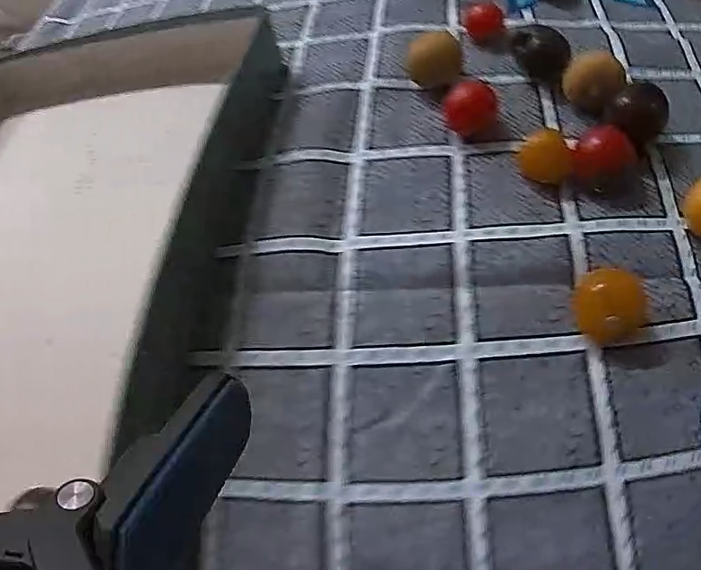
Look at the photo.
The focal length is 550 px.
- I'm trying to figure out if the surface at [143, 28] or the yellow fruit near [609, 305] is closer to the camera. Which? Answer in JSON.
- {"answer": "yellow fruit near [609, 305]"}
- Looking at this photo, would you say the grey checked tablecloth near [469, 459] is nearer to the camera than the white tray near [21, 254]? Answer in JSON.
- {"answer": true}
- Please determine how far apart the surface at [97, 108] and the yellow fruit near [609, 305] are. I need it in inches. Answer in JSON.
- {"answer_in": 10.6}
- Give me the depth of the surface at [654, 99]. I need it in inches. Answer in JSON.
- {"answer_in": 6.9}
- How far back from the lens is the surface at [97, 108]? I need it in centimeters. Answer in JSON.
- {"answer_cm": 27.2}
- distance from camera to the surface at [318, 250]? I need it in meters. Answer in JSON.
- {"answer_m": 0.198}
